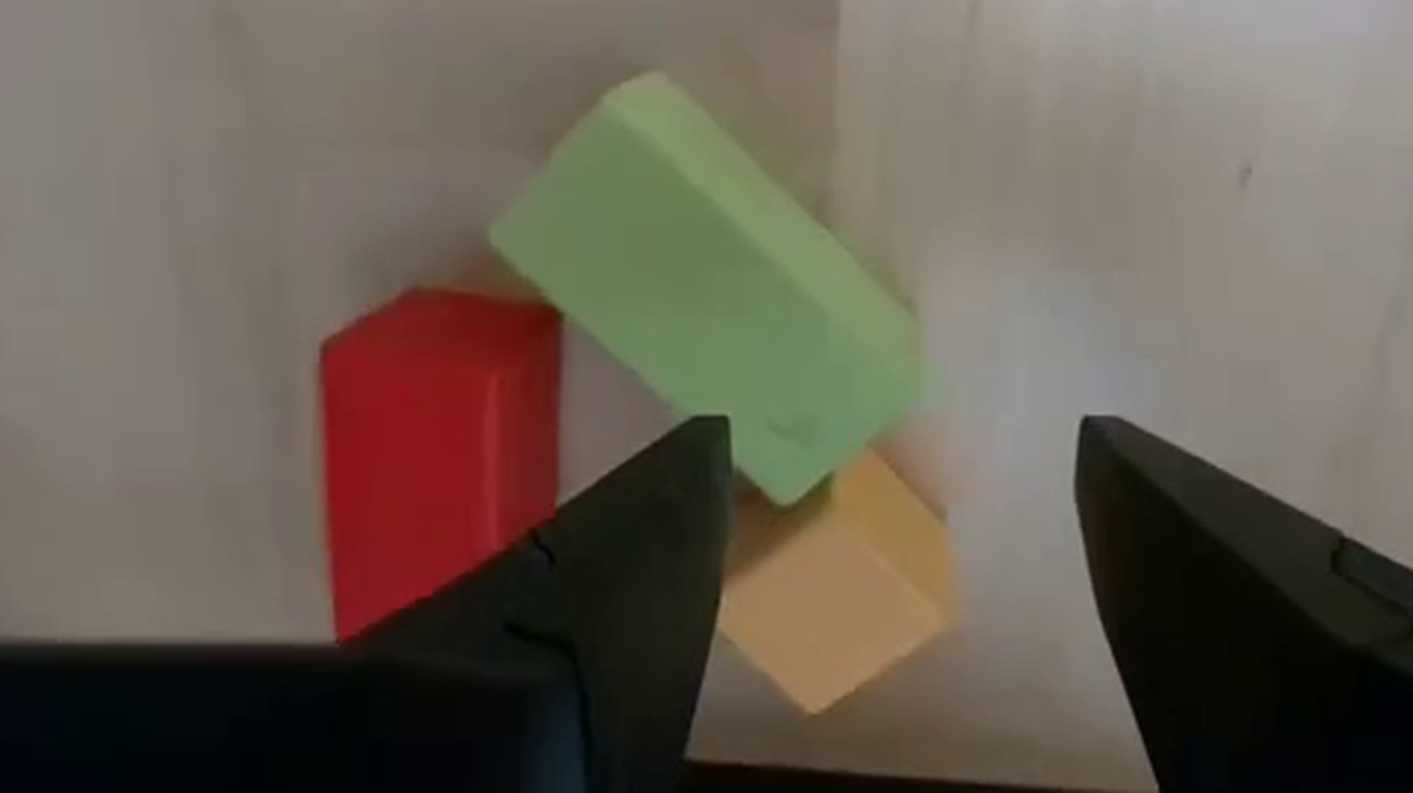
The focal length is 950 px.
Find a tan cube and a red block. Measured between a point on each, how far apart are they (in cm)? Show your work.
Tan cube: at (838, 583), depth: about 14.4 cm
Red block: at (440, 370), depth: about 14.2 cm
Difference in the image plane: about 6.8 cm
Depth difference = 14.4 - 14.2 = 0.2 cm
Total distance = sqrt(difference in the image plane^2 + depth difference^2) = sqrt(6.8^2 + 0.2^2) = 6.8 cm
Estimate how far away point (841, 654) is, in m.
0.149
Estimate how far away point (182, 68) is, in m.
0.159
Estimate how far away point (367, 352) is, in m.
0.143
